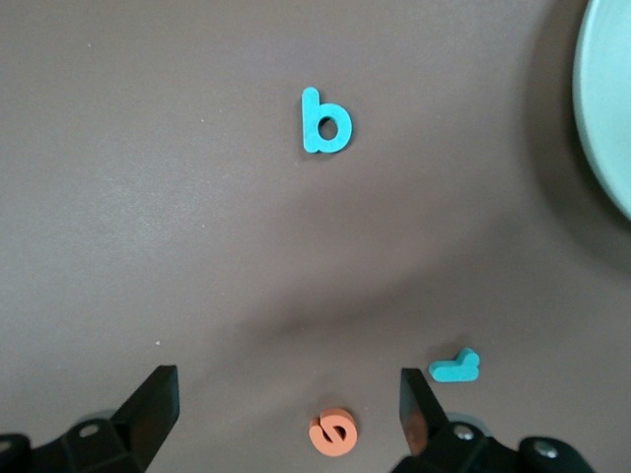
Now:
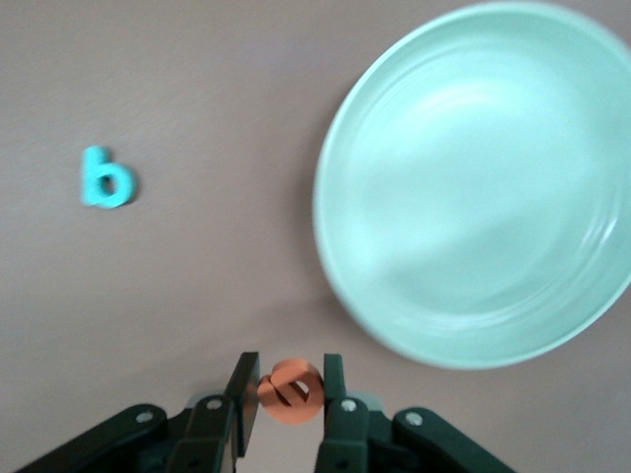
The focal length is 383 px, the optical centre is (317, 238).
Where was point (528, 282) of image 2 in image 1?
out of view
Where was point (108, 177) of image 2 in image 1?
[329, 119]
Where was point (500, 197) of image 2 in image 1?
out of view
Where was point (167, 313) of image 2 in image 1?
[397, 266]
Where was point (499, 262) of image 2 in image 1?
out of view
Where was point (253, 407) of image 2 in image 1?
on the gripper
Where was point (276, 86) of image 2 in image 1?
out of view
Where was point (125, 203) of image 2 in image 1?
[344, 147]
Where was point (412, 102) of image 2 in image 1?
out of view
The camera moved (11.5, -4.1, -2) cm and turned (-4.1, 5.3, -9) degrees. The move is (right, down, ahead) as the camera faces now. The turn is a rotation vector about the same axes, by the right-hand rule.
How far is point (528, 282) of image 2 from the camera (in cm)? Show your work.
In image 1: out of view, so can't triangulate
Depth by eye ≈ 24.3 cm
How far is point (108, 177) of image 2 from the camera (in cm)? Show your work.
In image 1: (329, 119)
Lens distortion: small
Without the rotation = (329, 119) rotated by (4.1, -5.3, 9) degrees = (315, 89)
Disparity in x = 315 - 108 = 207 px
Pixels from centre = 315 - 317 = -2 px
Depth = (focal length × move right - pixels from centre × move ahead) / disparity = (383 × 11.5 - (-2) × (-2)) / 207 = (4404.5 - 4) / 207 = 4400.5 / 207 = 21.3 cm
